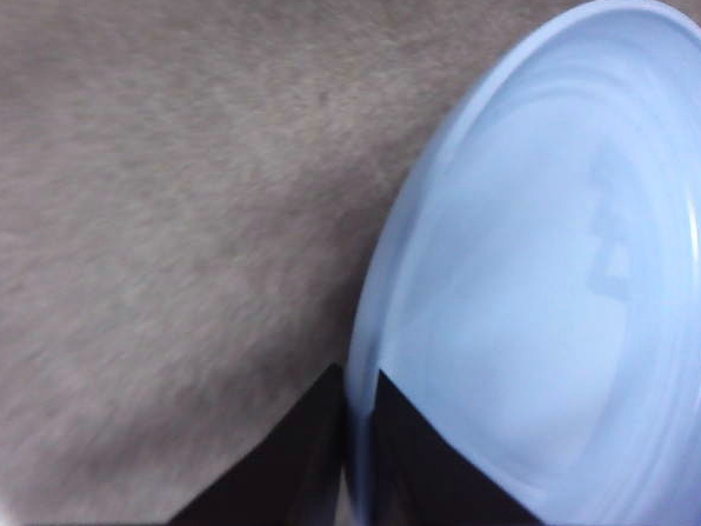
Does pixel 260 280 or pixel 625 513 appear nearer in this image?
pixel 260 280

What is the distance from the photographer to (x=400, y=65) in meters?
0.176

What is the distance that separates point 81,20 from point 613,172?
164mm

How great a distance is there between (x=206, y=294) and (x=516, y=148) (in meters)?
0.097

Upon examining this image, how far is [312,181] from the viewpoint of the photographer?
6.55 inches

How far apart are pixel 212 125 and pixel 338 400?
9.5cm

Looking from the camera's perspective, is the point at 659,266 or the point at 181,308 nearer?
the point at 181,308

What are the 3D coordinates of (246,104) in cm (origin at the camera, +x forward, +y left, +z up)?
(16.1, 3.2, 4.8)

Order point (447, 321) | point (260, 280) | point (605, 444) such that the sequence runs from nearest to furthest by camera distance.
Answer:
1. point (447, 321)
2. point (260, 280)
3. point (605, 444)

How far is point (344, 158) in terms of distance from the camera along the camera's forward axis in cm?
17.0

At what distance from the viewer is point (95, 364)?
5.86 inches

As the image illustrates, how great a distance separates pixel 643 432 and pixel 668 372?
24 millimetres

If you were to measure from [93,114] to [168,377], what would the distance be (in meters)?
0.077

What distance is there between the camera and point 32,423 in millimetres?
144

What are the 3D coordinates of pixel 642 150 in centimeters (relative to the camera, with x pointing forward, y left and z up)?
(16.9, -9.3, 3.6)

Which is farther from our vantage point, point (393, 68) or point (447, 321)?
point (393, 68)

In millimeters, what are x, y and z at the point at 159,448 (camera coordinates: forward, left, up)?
(153, 55, -53)

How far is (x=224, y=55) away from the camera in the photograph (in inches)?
6.29

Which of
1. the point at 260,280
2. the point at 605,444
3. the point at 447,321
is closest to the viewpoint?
the point at 447,321

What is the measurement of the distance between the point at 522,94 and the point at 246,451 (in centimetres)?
12.8

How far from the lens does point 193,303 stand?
155 millimetres

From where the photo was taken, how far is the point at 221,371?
158mm

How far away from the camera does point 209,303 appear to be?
6.16 inches
